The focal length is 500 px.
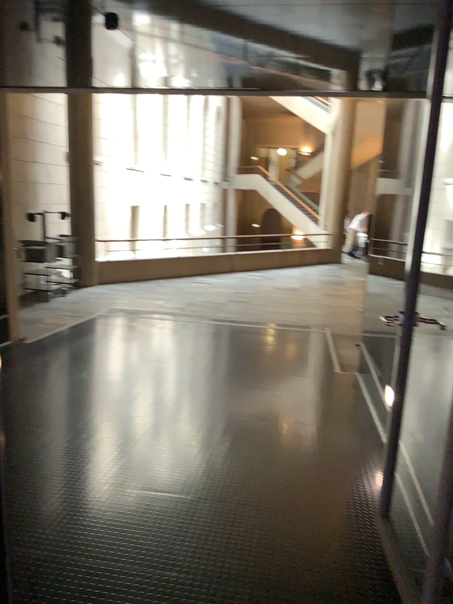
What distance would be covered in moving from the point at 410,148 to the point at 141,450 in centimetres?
277

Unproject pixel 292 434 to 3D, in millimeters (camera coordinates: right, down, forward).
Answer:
(466, 959, 3598)

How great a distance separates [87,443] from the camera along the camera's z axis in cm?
336

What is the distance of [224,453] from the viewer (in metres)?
3.29

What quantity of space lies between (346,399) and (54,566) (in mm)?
2768

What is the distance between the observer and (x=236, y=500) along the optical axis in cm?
274

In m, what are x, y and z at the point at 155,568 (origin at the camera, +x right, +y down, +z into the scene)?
(-0.31, 1.17, 2.18)

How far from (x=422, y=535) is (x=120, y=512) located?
1.49 metres

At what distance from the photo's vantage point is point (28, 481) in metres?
2.82

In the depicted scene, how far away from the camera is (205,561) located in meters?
2.24

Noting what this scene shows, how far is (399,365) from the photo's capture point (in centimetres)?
226

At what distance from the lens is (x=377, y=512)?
2.54 metres

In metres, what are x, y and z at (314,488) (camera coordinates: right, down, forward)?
(0.50, 1.09, 2.90)

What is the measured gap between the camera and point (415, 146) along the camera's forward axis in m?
3.44

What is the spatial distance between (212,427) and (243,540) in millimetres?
1281

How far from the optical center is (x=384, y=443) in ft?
7.77
